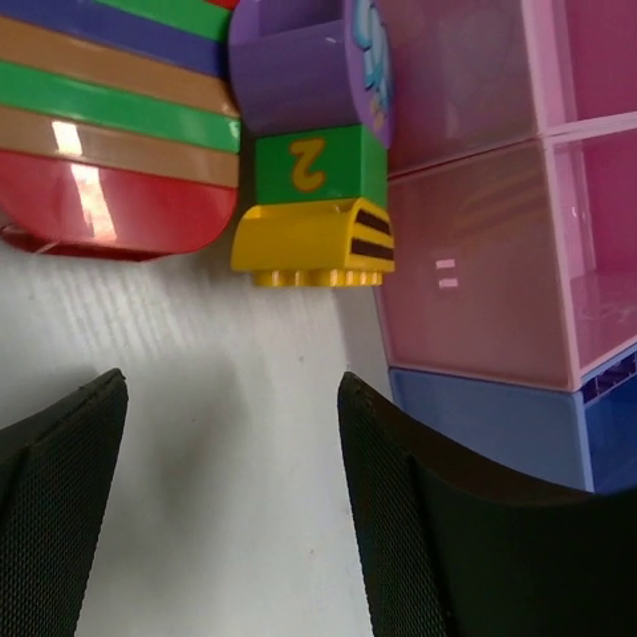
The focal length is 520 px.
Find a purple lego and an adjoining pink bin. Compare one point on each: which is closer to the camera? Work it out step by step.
Purple lego: pixel (311, 65), depth ≈ 12.8 cm
Adjoining pink bin: pixel (535, 255), depth ≈ 15.1 cm
Depths: 12.8 < 15.1
Closer: purple lego
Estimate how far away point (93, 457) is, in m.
0.121
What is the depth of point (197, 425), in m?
0.172
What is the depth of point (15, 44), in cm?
11.2
